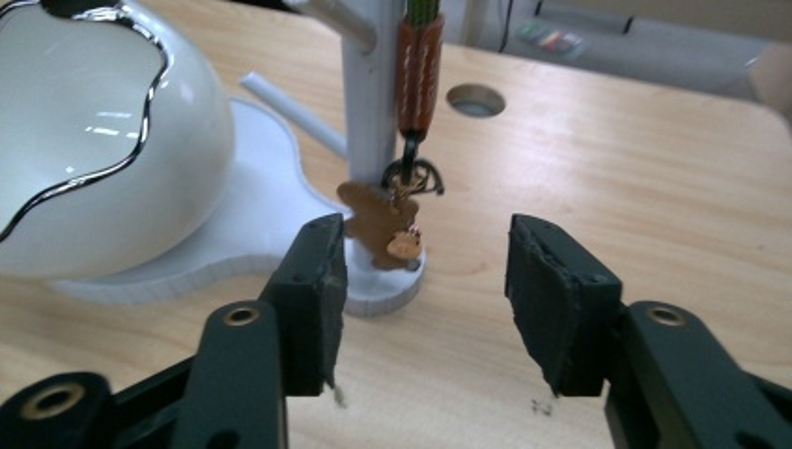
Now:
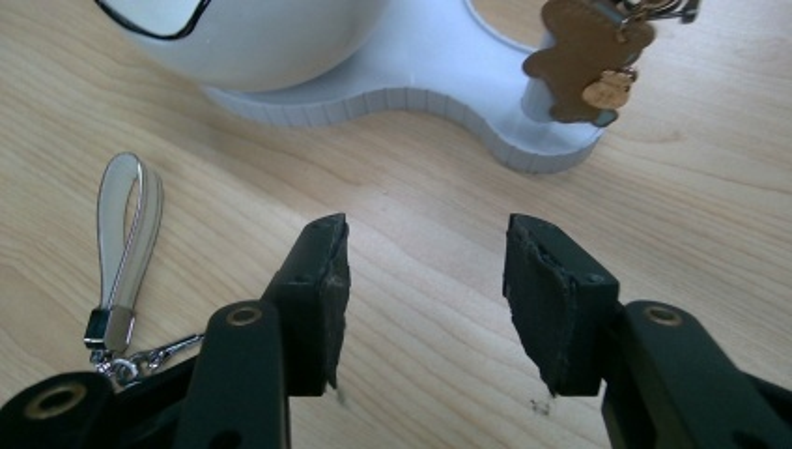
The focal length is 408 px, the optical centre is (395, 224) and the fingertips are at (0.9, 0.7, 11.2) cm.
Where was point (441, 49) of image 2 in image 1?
[281, 218]
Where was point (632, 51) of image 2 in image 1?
[408, 217]
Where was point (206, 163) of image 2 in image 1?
[34, 356]
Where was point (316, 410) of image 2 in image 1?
out of view
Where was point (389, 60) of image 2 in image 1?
[232, 232]
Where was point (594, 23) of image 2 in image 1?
[375, 200]
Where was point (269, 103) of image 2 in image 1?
[112, 285]
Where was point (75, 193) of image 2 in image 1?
out of view
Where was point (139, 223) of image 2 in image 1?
out of view
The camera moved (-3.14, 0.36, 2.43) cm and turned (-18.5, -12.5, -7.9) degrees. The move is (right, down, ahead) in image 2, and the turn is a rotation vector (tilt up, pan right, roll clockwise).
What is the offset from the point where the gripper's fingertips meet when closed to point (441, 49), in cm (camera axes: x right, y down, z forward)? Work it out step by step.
In image 1: (281, 218)
Lens distortion: small
With the camera's turn undone = (281, 218) rotated by (18.5, 12.5, 7.9) degrees = (380, 73)
Disparity in x = 380 − 441 = -61 px
Pixels from centre = 380 − 395 = -15 px
Depth = (focal length × move right − pixels from centre × move ahead) ÷ disparity = (408 × (-3.14) − (-15) × 2.43) ÷ (-61) = (-1281.12 − (-36.45)) ÷ (-61) = -1244.67 ÷ (-61) = 20.4 cm
Right of the camera = (x − centre x) × depth ÷ focal length = (441 − 395) × 20.4 ÷ 408 = 2.3 cm
Down from the camera = (y − centre y) × depth ÷ focal length = (49 − 224) × 20.4 ÷ 408 = -8.7 cm
Offset = (right, down, depth) − fingertips = (2.3, -8.7, 20.4) − (0.9, 0.7, 11.2) = (1.4, -9.4, 9.2) cm
Between the fingers? no
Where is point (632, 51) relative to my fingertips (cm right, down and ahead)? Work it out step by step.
In image 1: (408, 217)
Lens distortion: small
With the camera's turn undone = (408, 217) rotated by (18.5, 12.5, 7.9) degrees = (514, 86)
Disparity in x = 514 − 632 = -118 px
Pixels from centre = 514 − 395 = 119 px
Depth = (focal length × move right − pixels from centre × move ahead) ÷ disparity = (408 × (-3.14) − 119 × 2.43) ÷ (-118) = (-1281.12 − 289.17) ÷ (-118) = -1570.29 ÷ (-118) = 13.3 cm
Right of the camera = (x − centre x) × depth ÷ focal length = (632 − 395) × 13.3 ÷ 408 = 7.7 cm
Down from the camera = (y − centre y) × depth ÷ focal length = (51 − 224) × 13.3 ÷ 408 = -5.6 cm
Offset = (right, down, depth) − fingertips = (7.7, -5.6, 13.3) − (0.9, 0.7, 11.2) = (6.8, -6.3, 2.1) cm
Between the fingers? no
